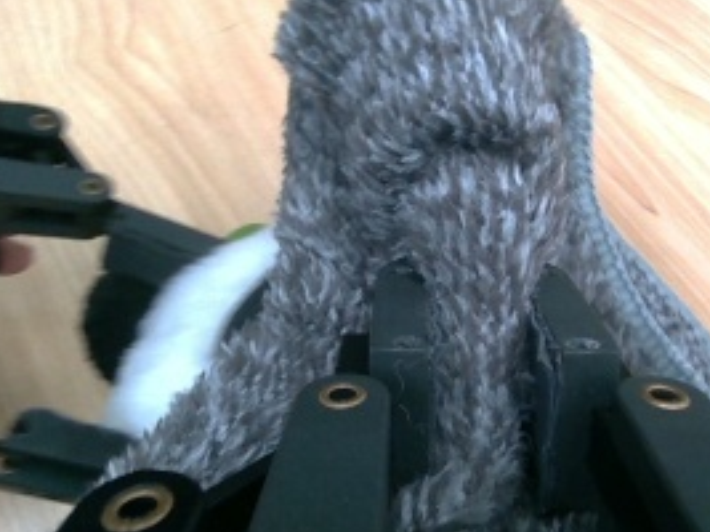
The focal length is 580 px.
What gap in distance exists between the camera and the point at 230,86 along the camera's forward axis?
290mm

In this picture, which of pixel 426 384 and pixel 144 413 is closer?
pixel 426 384

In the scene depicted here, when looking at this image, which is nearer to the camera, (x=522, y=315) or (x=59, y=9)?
(x=522, y=315)

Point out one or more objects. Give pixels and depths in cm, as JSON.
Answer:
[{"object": "fuzzy grey cloth", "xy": [442, 152], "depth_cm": 8.9}]

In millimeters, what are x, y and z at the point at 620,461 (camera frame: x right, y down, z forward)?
(32, 23, 65)

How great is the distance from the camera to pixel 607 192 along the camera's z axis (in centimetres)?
24.7

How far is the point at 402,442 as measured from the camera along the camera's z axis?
0.078m

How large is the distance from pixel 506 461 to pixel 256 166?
212mm

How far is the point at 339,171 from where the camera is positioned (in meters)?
0.099

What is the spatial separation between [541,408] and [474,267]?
2.3 cm

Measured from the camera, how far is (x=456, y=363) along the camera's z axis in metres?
0.084

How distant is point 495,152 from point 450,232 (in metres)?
0.014

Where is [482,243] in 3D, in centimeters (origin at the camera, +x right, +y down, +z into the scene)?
(1.9, -0.3, 8.6)

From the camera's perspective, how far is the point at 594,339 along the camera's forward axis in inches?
2.95

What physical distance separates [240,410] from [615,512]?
0.181ft

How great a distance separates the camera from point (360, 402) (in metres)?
0.069

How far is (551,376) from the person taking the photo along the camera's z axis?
76mm
